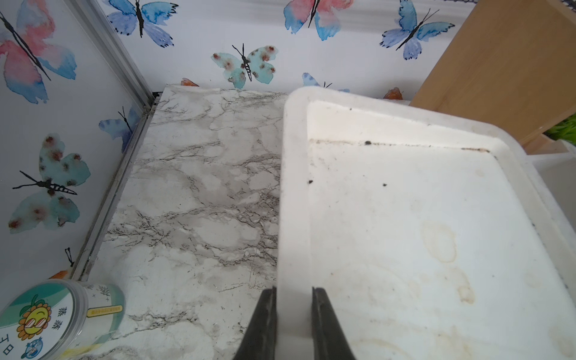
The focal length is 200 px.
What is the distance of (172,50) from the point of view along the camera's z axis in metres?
0.441

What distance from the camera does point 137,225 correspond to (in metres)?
0.355

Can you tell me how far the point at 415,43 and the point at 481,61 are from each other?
280 mm

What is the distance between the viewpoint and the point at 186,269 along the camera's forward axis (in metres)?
0.329

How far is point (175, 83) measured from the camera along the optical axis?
507 mm

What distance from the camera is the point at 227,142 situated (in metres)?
0.448

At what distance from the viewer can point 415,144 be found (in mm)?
154

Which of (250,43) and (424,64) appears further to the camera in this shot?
(424,64)

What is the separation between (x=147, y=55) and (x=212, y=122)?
192mm

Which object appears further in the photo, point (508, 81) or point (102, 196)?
point (102, 196)

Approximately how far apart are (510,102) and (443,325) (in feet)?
0.706

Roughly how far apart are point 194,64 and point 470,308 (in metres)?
0.579

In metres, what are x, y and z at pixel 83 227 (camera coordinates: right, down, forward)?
(-0.394, 0.080, 0.382)

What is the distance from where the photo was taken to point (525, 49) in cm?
18.2

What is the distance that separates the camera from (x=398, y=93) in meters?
0.541

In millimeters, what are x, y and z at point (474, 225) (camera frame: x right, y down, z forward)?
(120, 26, 131)

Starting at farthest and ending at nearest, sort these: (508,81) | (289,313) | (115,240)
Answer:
(115,240) > (508,81) > (289,313)
